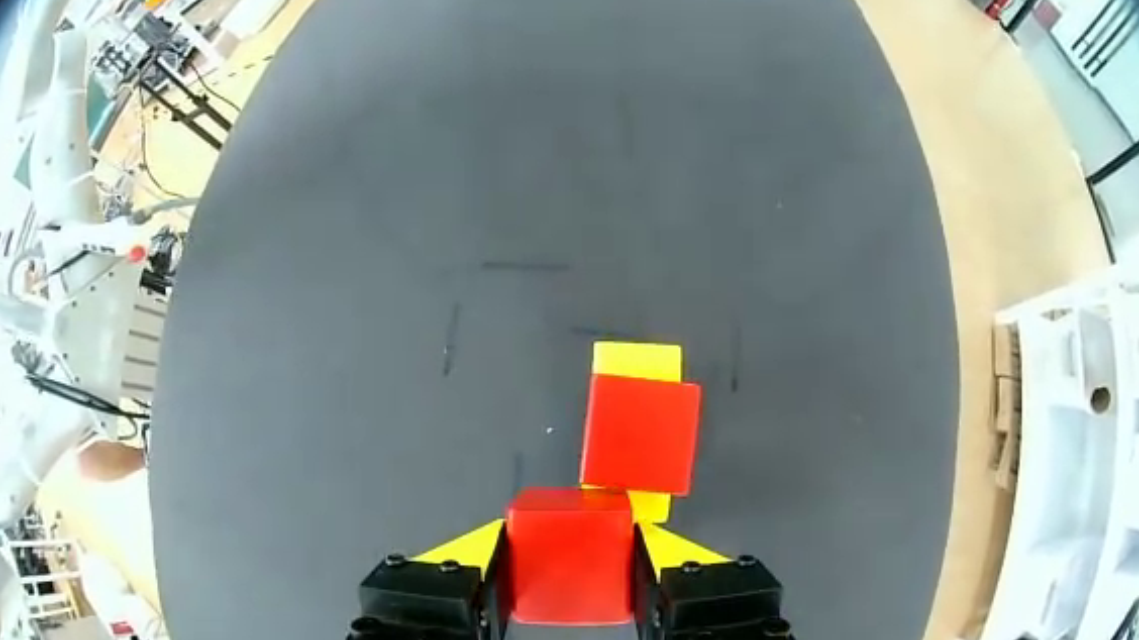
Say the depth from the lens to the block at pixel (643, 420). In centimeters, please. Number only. 11.2
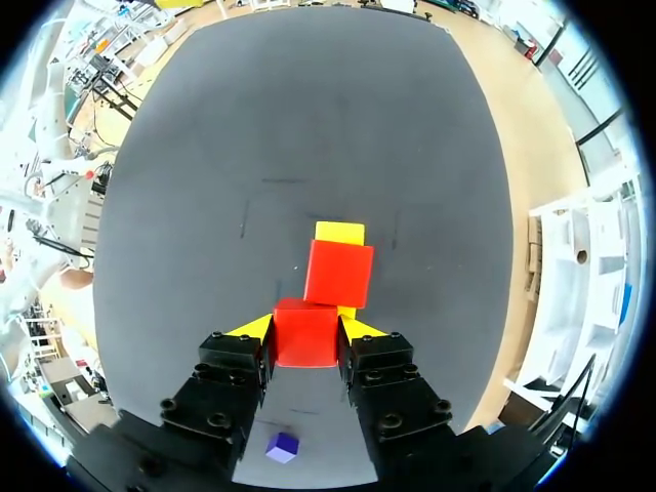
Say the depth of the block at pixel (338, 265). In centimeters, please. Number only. 10.0
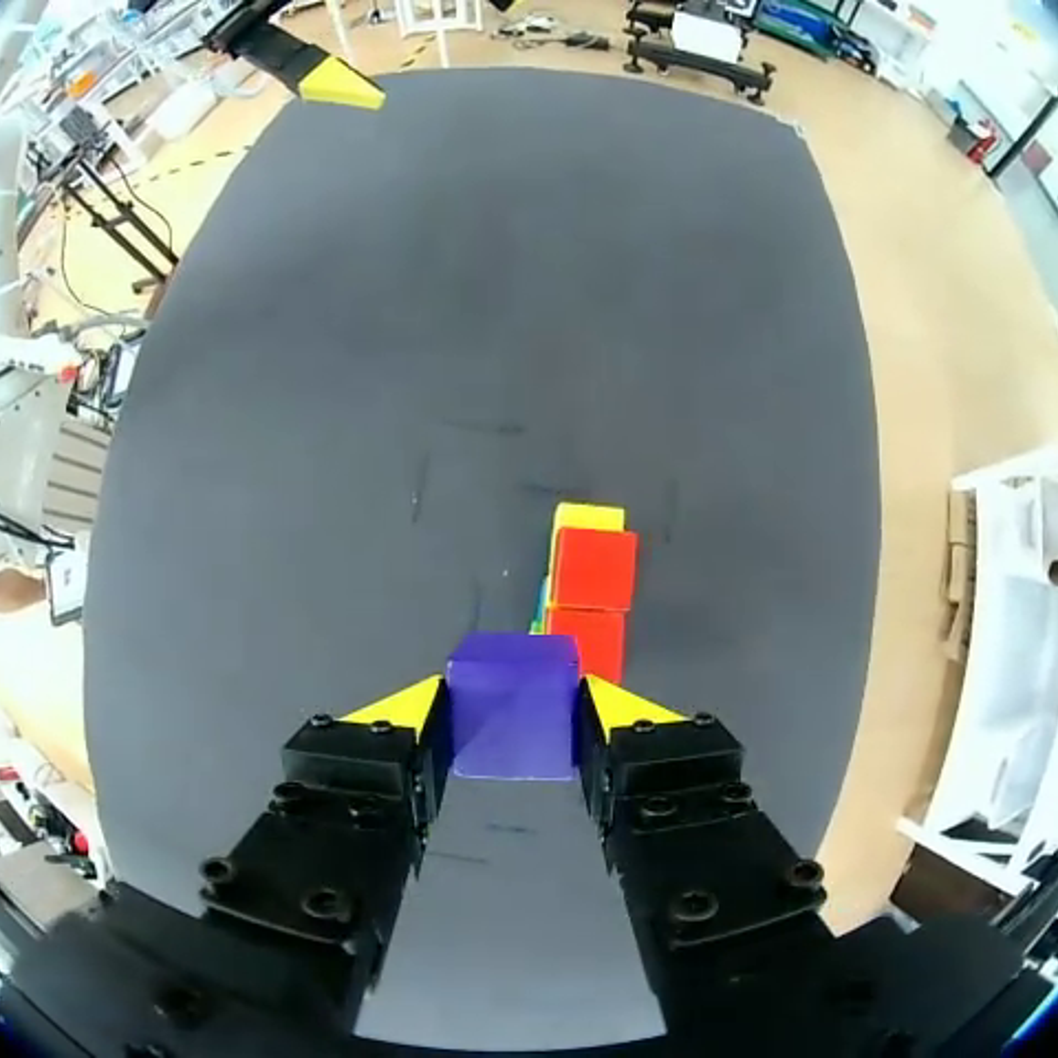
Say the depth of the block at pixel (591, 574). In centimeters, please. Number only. 17.3
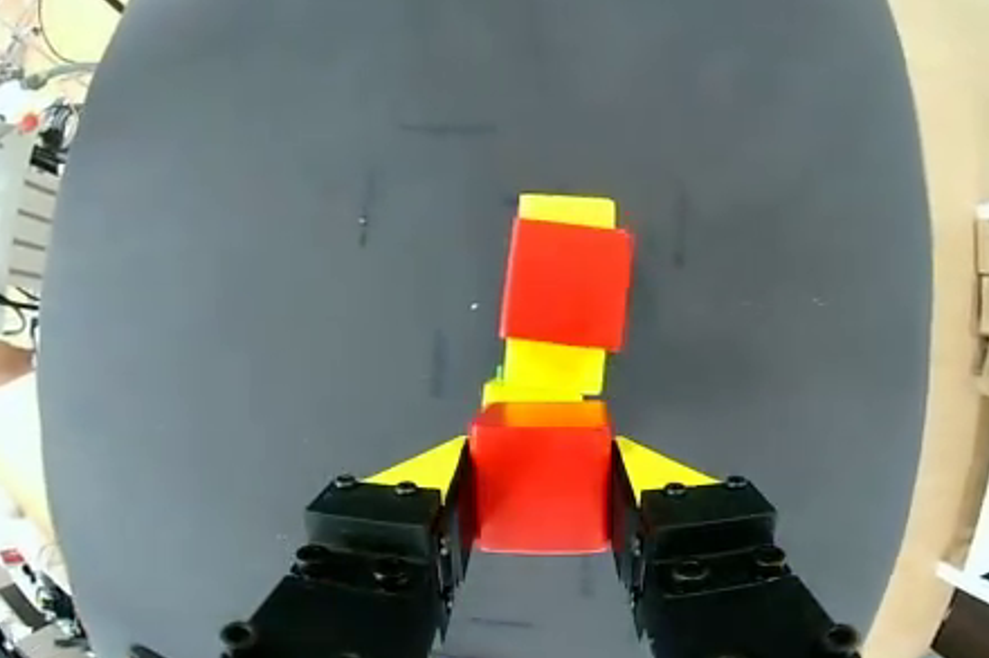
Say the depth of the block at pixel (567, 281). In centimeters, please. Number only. 11.5
